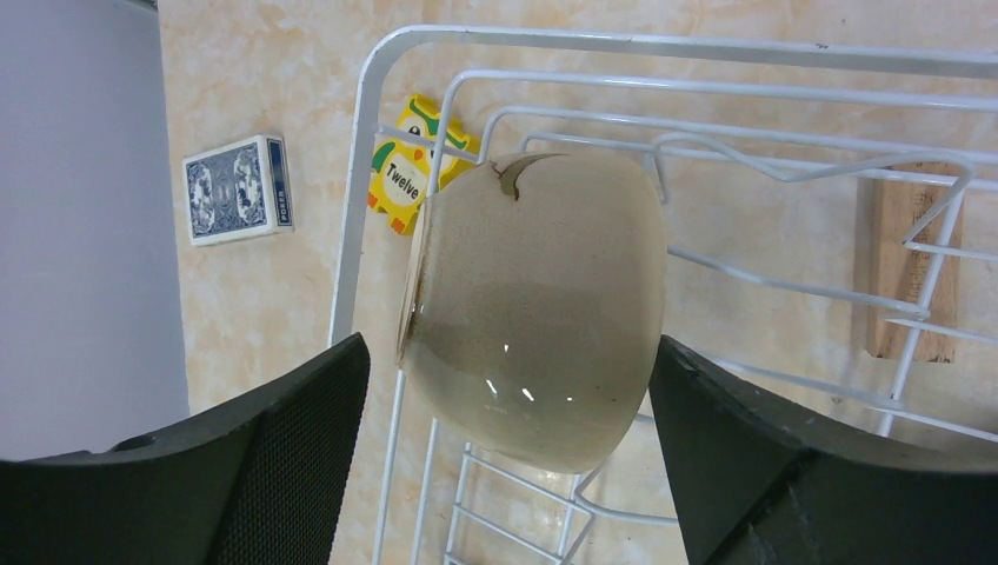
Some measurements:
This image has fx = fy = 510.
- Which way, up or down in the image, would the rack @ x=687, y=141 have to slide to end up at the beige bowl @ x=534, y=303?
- Down
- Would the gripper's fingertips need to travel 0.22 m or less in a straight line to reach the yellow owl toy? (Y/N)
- Y
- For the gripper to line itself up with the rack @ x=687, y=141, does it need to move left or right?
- Right
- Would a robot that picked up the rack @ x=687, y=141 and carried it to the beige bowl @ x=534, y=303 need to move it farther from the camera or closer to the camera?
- Closer
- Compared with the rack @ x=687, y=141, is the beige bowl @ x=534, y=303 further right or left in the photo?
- Left
